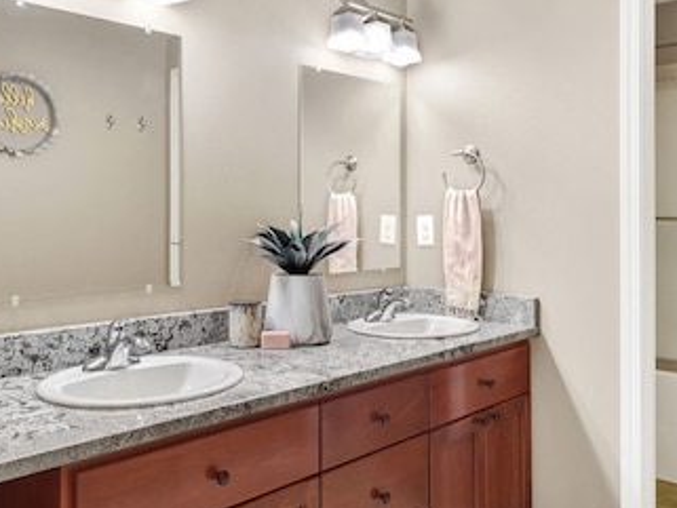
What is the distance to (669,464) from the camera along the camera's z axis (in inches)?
131

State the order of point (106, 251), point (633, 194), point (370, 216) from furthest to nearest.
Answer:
point (370, 216) → point (633, 194) → point (106, 251)

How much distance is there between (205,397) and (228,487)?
7.7 inches

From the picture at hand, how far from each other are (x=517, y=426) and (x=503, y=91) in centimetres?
122

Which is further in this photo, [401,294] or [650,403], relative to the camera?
[401,294]

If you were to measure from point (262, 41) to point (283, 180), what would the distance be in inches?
18.3

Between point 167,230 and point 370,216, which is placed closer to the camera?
point 167,230

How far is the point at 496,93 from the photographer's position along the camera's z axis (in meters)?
2.62

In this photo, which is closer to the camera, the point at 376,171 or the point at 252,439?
the point at 252,439

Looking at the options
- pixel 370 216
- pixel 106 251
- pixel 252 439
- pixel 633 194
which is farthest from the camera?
pixel 370 216

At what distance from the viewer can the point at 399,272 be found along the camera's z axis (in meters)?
2.86

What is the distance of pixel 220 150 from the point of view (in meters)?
2.12

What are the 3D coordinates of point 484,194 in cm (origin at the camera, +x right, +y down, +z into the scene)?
(54, -22, 265)

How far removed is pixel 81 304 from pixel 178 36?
2.78ft

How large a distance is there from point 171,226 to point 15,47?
64 cm

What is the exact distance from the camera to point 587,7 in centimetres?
243

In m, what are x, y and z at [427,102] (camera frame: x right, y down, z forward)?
(0.34, -0.61, 2.83)

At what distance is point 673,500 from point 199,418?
2.64m

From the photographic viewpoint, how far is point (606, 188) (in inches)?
93.0

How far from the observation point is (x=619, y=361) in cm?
232

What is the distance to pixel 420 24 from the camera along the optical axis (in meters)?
2.86

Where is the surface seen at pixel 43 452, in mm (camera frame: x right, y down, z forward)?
(-484, 325, 1029)

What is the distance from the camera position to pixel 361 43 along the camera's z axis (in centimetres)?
253
